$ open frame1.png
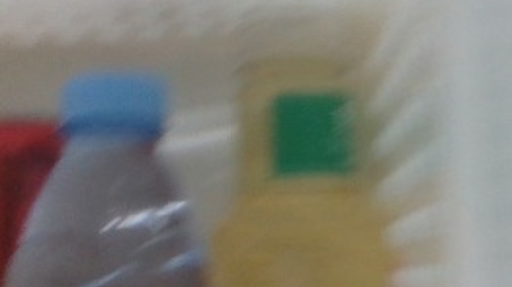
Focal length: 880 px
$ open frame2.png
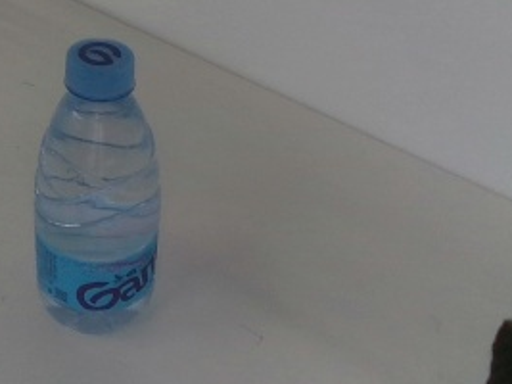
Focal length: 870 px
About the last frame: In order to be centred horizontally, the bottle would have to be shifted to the right.
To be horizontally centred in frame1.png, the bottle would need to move right.
